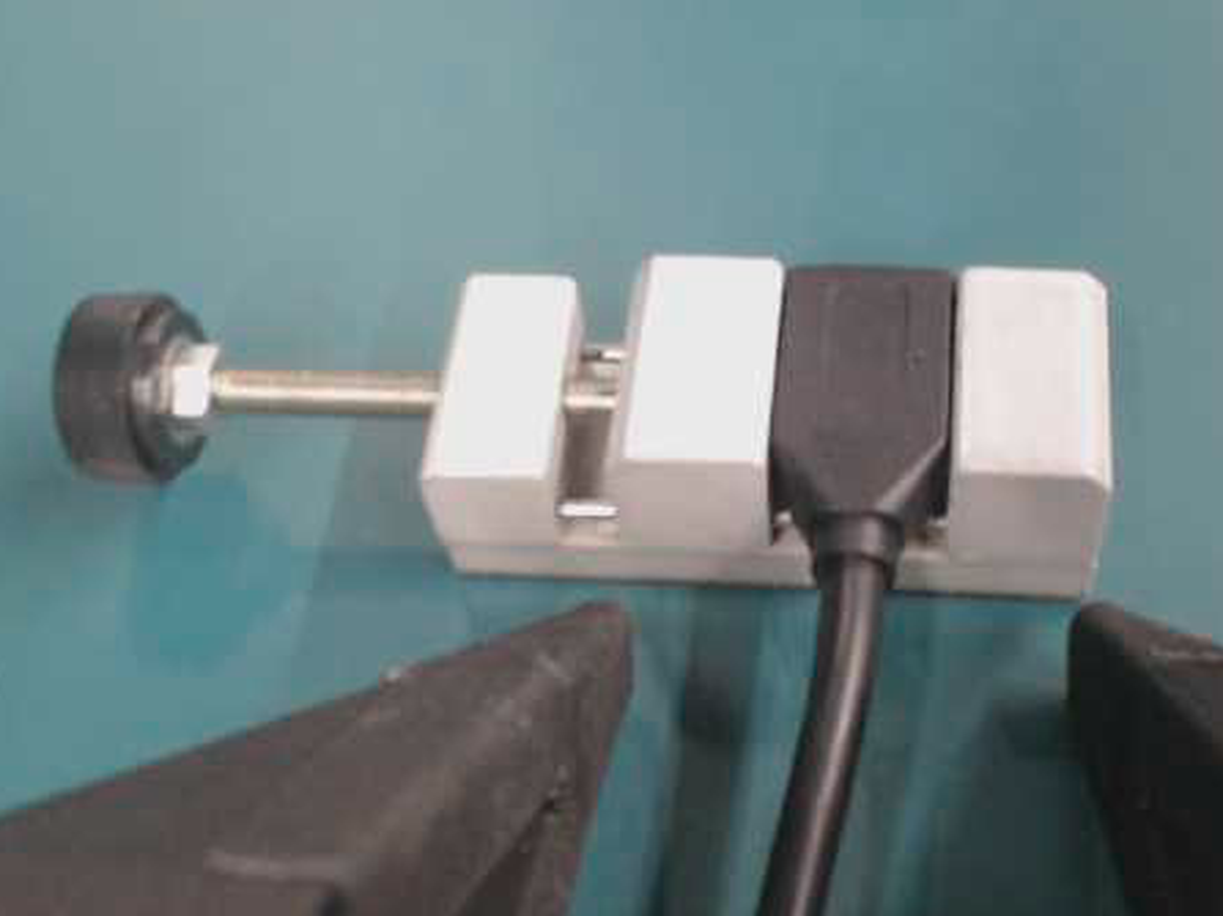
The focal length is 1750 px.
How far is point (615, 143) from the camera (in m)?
0.20
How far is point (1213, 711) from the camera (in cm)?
11.4
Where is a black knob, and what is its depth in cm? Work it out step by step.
Location: (119, 338)
Edge pixels: (128, 294), (128, 478)
Size in pixels = 478 − 294 = 184 px
True size ≈ 1.6 cm
Distance from the camera = focal length × true size / size in pixels = 1750 × 1.6 / 184 = 15.2 cm
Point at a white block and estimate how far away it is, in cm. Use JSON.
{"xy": [492, 464], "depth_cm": 14.7}
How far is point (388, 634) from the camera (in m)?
0.16
